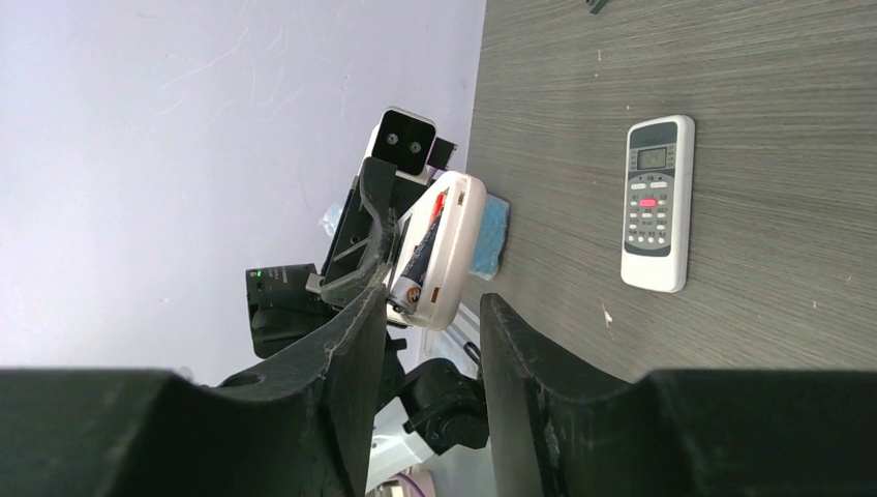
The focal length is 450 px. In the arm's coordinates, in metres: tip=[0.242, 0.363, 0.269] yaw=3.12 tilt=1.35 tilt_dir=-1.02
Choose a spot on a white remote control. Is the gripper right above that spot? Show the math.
White remote control: pixel (659, 159)
Going straight down, the gripper lands at: (431, 300)
Offset right in the picture ≈ -0.103 m, ignoring height (the point only appears right of the landing spot because of the viewpoint)
Offset up in the picture ≈ 0.102 m
Picture right, in the arm's axes = (cos(yaw), sin(yaw)) = (cos(3.12), sin(3.12)) = (-1.000, 0.022)
Picture up, in the arm's axes = (-sin(yaw), cos(yaw)) = (-0.022, -1.000)
Move = offset right · picture right + offset up · picture up = -0.103 · (-1.000, 0.022) + 0.102 · (-0.022, -1.000) = (0.101, -0.104) m
Target = tip + move = (0.242, 0.363) + (0.101, -0.104) = (0.343, 0.259) m
Length of the move = √(0.101² + (-0.104)²) = 0.145 m
Lined up (within 0.02 m)? 0.145 ≥ 0.02, so no
